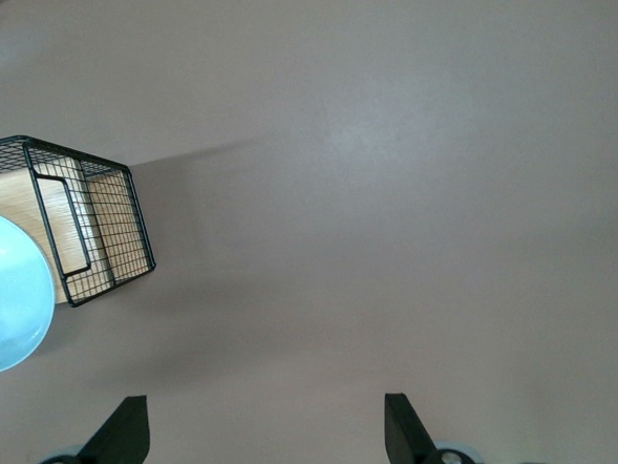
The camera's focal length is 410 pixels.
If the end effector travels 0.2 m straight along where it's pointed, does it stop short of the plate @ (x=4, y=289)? yes
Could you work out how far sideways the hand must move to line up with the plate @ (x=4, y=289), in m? 0.308 to the left
